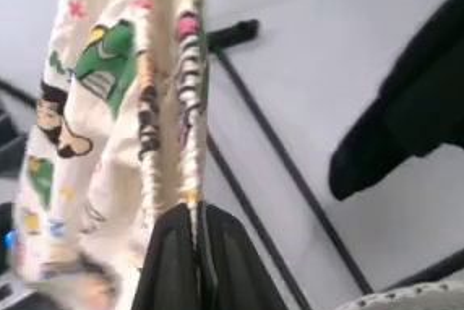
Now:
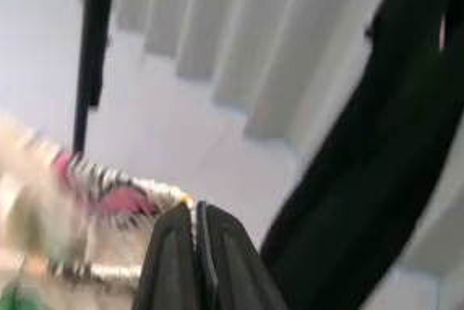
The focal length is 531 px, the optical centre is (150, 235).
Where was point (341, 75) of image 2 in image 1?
out of view
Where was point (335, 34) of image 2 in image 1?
out of view
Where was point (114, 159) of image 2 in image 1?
out of view
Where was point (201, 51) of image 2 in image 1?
out of view
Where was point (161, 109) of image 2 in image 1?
out of view
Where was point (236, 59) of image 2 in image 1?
out of view
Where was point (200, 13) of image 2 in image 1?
out of view
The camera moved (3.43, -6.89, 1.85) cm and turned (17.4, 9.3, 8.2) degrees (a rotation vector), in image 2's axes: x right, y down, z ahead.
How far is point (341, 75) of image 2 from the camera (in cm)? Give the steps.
In image 1: out of view, so can't triangulate
Estimated depth ≈ 138.9 cm
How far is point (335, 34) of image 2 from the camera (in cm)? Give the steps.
In image 1: out of view, so can't triangulate
Estimated depth ≈ 138.1 cm
